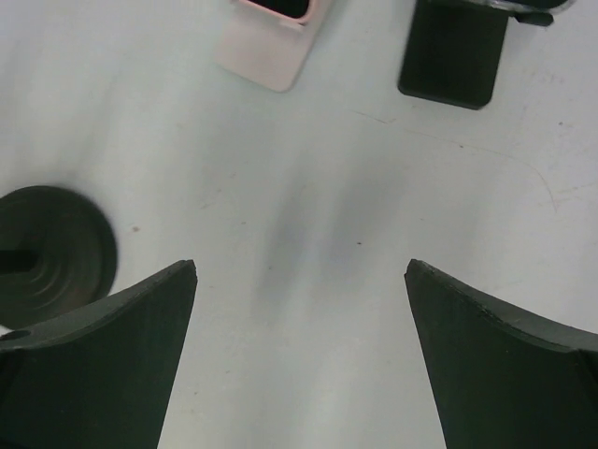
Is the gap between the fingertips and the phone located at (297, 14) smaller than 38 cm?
yes

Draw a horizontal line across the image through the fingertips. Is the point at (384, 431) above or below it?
below

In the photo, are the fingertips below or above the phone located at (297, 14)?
below

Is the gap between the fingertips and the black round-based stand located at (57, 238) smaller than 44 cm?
yes

